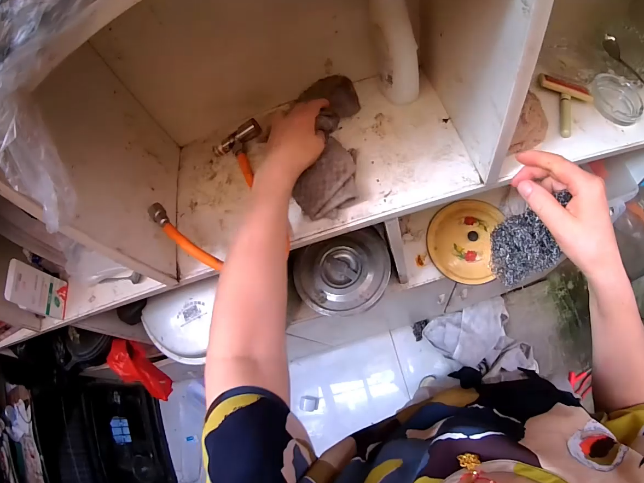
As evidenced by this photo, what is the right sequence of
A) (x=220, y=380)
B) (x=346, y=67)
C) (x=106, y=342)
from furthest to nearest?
(x=106, y=342)
(x=346, y=67)
(x=220, y=380)

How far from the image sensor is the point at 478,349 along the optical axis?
110.5cm

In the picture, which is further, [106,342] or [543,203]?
[106,342]

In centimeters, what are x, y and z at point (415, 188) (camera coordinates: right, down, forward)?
(12.2, -7.1, 42.8)

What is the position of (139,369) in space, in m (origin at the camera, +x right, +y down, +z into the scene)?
(-0.465, 0.306, 0.703)

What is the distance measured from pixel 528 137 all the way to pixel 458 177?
11.8 cm

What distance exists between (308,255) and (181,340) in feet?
1.044

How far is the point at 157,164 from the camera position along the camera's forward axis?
19.56 inches

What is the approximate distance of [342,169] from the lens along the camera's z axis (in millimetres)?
430

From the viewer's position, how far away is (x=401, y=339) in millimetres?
1348

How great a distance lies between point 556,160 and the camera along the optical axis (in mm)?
240

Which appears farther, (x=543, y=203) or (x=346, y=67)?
(x=346, y=67)

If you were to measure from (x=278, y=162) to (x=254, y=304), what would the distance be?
0.538ft

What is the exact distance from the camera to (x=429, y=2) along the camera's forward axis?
357 millimetres

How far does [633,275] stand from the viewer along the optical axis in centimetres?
100.1

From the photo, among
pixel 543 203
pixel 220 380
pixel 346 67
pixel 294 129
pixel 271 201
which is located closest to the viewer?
pixel 543 203

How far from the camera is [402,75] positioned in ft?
1.395

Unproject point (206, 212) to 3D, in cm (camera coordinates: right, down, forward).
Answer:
(-18.3, -4.4, 50.8)

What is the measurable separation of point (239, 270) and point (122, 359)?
60.7 cm

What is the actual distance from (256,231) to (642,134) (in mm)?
616

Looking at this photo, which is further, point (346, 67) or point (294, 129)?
point (346, 67)

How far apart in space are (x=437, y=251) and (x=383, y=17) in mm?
538

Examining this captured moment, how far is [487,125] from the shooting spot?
0.331 metres
